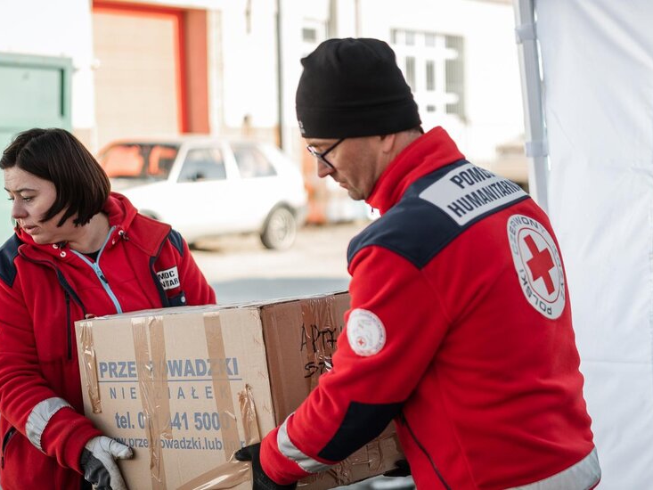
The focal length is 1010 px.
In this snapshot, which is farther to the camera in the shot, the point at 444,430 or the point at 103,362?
the point at 103,362

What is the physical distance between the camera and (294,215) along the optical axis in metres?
14.5

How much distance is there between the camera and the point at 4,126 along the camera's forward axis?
10.8 meters

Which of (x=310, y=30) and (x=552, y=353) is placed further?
(x=310, y=30)

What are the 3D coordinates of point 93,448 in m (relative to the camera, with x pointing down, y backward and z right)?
(0.46, -2.26, -0.52)

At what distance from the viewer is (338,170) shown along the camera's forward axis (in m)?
1.97

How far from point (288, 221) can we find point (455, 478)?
12.7 meters

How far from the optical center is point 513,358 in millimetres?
1738

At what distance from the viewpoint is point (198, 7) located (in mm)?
16815

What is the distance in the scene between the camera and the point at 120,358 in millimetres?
2281

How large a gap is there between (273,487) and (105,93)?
14.5 meters

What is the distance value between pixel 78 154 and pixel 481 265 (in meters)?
1.23

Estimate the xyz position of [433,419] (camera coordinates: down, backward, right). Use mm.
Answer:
(307, -1791, 188)

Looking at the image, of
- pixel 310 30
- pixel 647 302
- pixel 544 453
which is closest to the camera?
pixel 544 453

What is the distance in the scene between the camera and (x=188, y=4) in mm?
16641

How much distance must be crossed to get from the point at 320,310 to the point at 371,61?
0.65 m

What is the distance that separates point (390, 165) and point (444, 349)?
365mm

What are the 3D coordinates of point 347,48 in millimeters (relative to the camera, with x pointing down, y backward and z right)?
(-359, -1853, 39)

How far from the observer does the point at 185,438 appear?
2226 millimetres

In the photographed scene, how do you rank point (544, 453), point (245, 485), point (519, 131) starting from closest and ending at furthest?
1. point (544, 453)
2. point (245, 485)
3. point (519, 131)

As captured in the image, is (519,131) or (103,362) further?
(519,131)

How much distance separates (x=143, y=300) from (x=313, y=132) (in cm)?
84

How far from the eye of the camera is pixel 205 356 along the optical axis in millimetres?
2196
